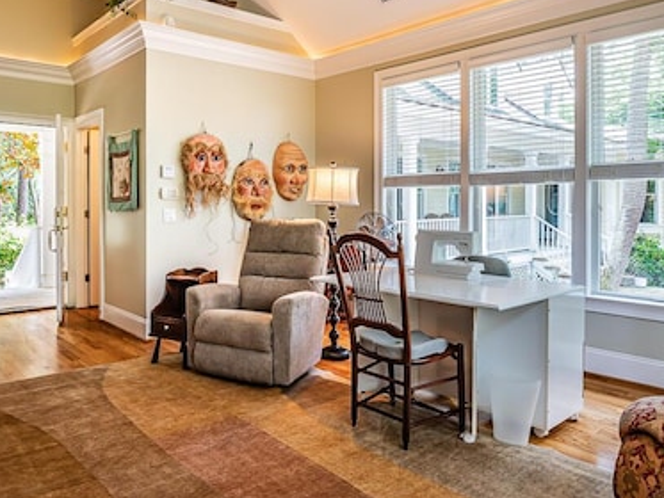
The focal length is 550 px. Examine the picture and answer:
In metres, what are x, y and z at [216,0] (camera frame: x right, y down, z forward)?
(-1.16, -2.49, 5.24)

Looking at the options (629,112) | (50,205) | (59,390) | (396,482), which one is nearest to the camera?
(396,482)

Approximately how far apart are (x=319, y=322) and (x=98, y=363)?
1.71m

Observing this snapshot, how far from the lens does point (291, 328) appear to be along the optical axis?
11.6 feet

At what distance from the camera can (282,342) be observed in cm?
355

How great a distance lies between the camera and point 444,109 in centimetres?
510

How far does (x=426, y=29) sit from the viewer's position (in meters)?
4.93

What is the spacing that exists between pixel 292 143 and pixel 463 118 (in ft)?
5.91

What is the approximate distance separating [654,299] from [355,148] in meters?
2.87

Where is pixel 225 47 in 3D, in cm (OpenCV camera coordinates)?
(-103, -194, 507)

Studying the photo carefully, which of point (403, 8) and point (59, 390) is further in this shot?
point (403, 8)

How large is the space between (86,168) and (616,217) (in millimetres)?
5147

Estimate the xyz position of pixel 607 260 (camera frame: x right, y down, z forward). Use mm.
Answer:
(1923, 59, 4294)

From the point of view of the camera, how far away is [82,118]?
5.61 m

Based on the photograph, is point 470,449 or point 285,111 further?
point 285,111

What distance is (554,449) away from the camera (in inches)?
119

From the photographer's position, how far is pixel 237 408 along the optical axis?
328cm

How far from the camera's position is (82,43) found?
5.70 m

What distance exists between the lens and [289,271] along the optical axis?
401cm

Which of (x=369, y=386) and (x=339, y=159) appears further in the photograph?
(x=339, y=159)

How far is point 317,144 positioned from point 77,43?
9.74 ft

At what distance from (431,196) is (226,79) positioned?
7.40 feet

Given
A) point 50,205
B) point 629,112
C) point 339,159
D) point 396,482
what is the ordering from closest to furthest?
point 396,482 < point 629,112 < point 339,159 < point 50,205
